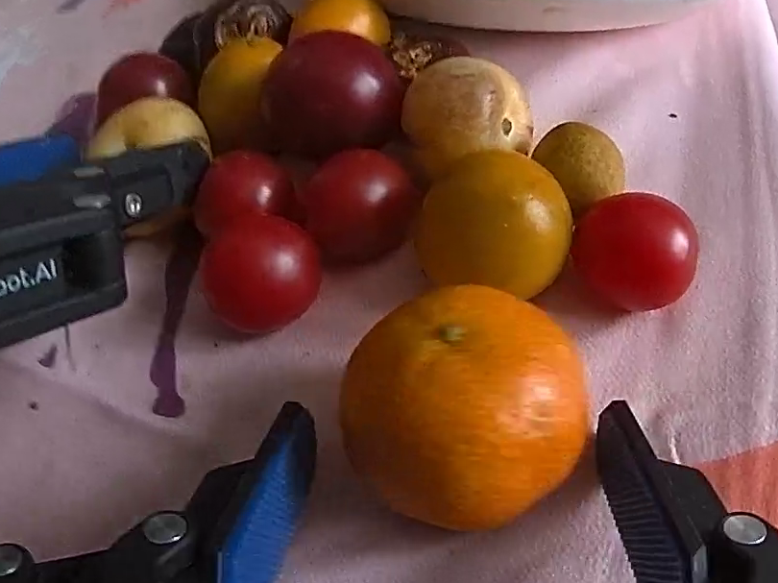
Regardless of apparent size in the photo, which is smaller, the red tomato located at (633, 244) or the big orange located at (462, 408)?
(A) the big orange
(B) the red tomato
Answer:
(B) the red tomato
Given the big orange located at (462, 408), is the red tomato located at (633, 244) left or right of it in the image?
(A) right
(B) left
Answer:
(A) right
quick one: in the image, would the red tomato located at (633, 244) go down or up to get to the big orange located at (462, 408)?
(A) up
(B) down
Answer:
(B) down
